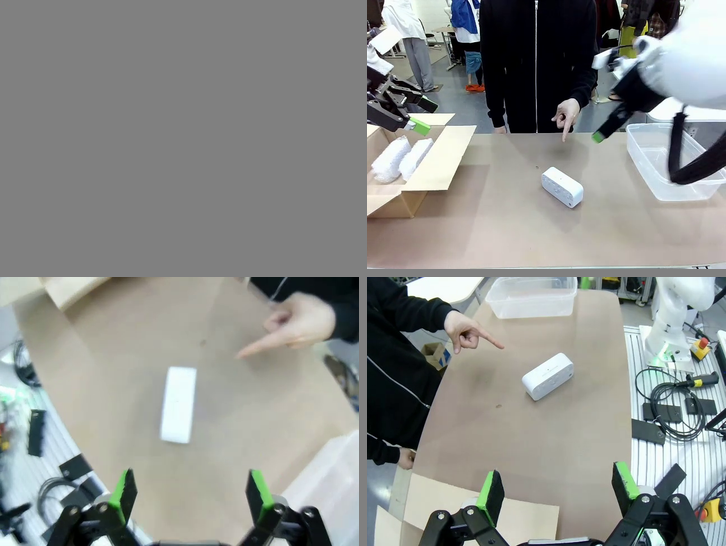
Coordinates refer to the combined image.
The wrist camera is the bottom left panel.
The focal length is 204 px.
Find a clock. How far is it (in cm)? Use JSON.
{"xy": [178, 403], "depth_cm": 34.0}
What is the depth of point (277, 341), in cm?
23.9
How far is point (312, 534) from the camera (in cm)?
6.5
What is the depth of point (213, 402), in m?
0.414
